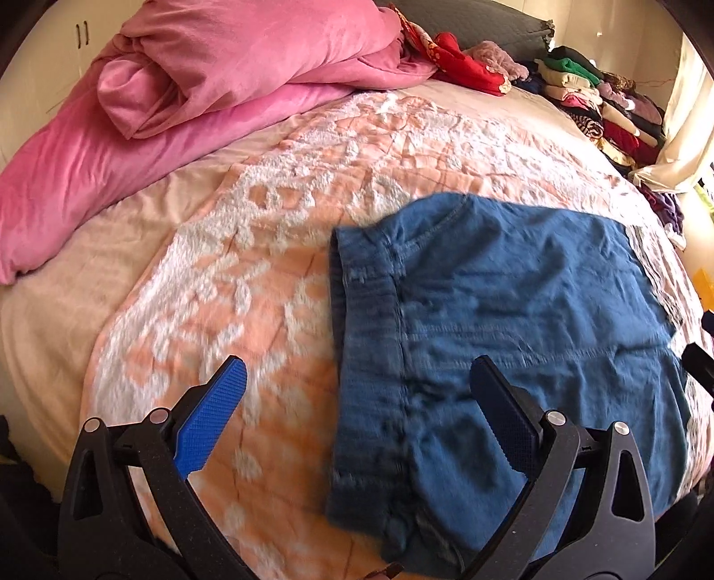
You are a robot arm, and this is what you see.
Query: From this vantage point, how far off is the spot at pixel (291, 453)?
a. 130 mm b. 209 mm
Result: a. 130 mm
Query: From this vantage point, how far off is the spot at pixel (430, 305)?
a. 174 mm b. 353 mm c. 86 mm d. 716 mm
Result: a. 174 mm
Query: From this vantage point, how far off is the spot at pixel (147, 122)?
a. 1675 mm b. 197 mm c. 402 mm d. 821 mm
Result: b. 197 mm
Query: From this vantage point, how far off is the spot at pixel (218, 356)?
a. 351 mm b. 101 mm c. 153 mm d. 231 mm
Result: c. 153 mm
